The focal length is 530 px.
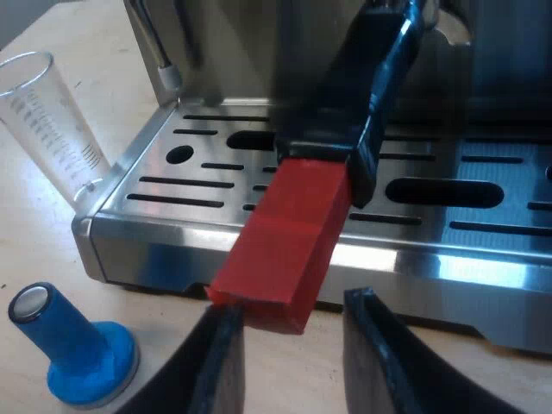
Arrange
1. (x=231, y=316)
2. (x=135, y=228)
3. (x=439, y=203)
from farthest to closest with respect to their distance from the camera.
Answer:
(x=135, y=228) → (x=439, y=203) → (x=231, y=316)

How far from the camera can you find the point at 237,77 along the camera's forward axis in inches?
13.84

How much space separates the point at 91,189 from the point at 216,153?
0.120 metres

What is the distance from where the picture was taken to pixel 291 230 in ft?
0.425

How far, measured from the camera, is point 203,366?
0.284 feet

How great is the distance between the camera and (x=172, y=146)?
1.144 feet

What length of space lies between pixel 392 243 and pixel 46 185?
12.89 inches

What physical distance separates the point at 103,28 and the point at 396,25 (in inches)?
22.56

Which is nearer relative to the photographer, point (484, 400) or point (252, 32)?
point (484, 400)

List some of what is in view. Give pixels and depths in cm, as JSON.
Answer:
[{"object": "espresso machine", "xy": [483, 266], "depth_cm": 23.2}]

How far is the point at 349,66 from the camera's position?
16.8 cm

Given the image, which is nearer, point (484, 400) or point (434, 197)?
point (484, 400)

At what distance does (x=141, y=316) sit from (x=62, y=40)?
0.474 m

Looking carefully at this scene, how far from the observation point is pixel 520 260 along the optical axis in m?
0.228

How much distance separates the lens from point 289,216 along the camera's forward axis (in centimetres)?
13.3

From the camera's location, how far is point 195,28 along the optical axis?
33.3cm

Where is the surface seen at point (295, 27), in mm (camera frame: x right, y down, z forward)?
(7, -111, 310)

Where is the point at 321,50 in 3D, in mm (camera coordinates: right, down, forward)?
(22, -99, 316)
